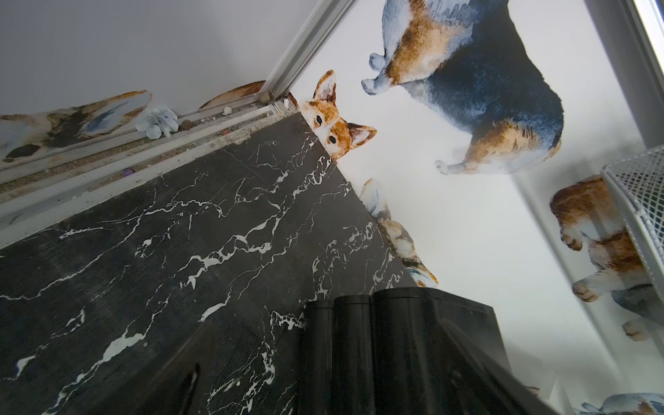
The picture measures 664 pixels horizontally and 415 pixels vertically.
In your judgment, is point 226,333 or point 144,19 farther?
point 226,333

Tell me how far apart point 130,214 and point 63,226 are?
0.149 feet

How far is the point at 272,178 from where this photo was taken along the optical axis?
1.196 ft

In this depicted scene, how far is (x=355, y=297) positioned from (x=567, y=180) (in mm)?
364

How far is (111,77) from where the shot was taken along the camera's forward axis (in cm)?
22.0

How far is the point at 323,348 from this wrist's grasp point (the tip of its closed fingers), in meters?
0.185

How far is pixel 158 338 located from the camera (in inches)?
8.40

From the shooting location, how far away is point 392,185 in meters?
0.480

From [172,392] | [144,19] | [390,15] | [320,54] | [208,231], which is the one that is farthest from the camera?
[320,54]

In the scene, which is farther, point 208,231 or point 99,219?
point 208,231

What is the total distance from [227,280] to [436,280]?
466 millimetres

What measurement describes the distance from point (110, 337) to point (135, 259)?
6.1 cm

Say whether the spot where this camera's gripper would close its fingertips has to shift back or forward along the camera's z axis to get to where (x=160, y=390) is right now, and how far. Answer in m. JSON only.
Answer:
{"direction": "back", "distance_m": 0.030}

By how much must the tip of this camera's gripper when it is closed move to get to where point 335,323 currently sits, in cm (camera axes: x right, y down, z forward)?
(1.1, 7.1, 15.3)

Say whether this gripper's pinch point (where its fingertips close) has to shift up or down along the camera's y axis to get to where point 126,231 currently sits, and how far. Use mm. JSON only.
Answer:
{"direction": "up", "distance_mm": 24}

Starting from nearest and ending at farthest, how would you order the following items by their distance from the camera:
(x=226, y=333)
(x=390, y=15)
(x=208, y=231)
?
(x=226, y=333)
(x=208, y=231)
(x=390, y=15)

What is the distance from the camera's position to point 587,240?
366 millimetres

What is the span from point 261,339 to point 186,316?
0.284 ft

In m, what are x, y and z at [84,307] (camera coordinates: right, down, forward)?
(-0.198, 0.080, 0.191)

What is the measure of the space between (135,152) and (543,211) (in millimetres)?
597

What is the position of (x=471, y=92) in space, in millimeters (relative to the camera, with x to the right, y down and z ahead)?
(219, -154, 346)

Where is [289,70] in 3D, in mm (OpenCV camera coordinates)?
(-67, -235, 441)

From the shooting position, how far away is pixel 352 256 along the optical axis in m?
0.422

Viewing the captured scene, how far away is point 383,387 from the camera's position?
0.231 feet

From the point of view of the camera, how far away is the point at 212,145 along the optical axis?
327 mm

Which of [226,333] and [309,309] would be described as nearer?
[226,333]

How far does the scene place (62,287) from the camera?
186 mm
